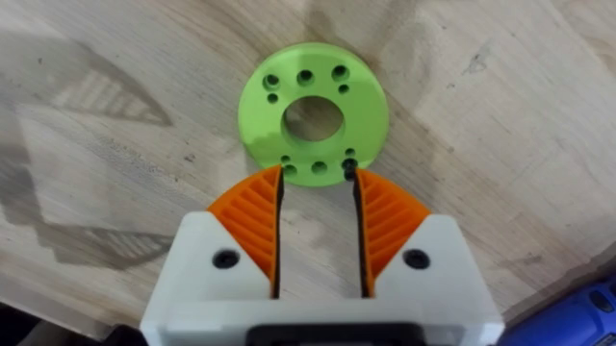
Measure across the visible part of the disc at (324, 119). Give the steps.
Actual size ≈ 8.6 cm
Endpoints: (248, 80), (380, 148)
Apparent size = √((380 − 248)² + (148 − 80)²) = 148 px
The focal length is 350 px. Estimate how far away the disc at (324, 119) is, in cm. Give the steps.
Distance = focal length × actual size / apparent size = 350 × 8.6 / 148 = 20.3 cm
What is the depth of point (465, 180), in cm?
24.6
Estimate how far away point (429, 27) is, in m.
0.195
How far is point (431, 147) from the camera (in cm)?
23.3
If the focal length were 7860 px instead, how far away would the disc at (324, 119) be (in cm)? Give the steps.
Distance = focal length × actual size / apparent size = 7860 × 8.6 / 148 = 456.7 cm
